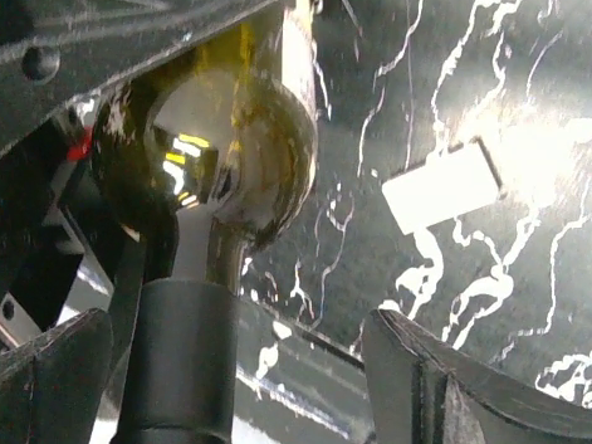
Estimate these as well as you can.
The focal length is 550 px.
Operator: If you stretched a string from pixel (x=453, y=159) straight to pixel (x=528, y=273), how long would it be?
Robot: about 3.1 inches
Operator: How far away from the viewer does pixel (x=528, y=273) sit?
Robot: about 12.4 inches
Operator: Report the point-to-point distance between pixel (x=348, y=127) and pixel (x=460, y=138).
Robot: about 2.6 inches
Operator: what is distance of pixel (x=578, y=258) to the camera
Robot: about 11.8 inches
